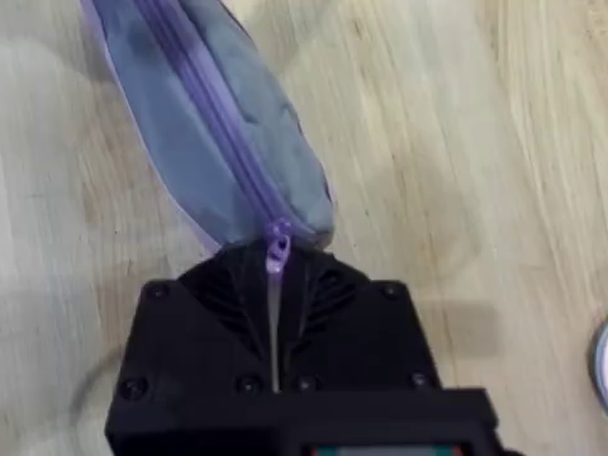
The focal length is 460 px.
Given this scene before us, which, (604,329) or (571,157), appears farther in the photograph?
(571,157)

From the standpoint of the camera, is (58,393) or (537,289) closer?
(58,393)

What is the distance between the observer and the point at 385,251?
0.286m

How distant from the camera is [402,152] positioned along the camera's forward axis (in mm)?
294

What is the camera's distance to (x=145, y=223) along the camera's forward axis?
0.918 feet

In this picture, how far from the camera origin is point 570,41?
309 millimetres

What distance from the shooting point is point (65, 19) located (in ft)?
0.959

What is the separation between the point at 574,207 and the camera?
11.64 inches

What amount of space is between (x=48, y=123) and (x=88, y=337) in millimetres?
137

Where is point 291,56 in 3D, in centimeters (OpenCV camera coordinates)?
(-0.8, -11.1, 29.8)

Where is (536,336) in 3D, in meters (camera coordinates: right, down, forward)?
(0.137, 0.064, 0.285)

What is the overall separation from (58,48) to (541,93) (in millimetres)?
312

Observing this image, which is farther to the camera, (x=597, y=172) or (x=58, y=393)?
(x=597, y=172)

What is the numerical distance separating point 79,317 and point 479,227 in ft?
0.816

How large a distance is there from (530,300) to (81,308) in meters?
0.269

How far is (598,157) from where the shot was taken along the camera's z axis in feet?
0.985

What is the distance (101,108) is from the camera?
0.940ft

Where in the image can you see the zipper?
[205, 115]
